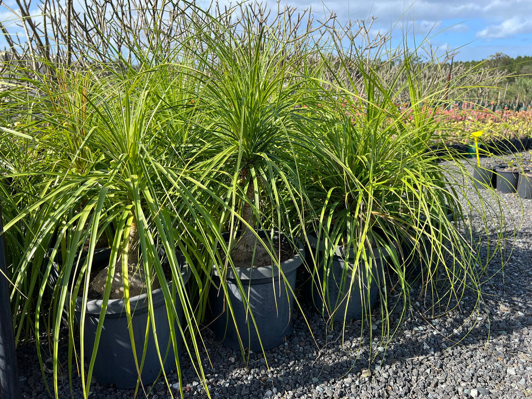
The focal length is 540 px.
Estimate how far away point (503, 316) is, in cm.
271.7
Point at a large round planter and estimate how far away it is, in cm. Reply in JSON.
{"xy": [119, 339], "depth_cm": 205.0}
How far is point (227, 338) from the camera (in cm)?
237.7
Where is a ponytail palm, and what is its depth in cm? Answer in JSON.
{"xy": [252, 133], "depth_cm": 218.8}
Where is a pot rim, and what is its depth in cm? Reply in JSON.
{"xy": [133, 300], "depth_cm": 197.2}
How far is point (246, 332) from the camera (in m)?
2.354
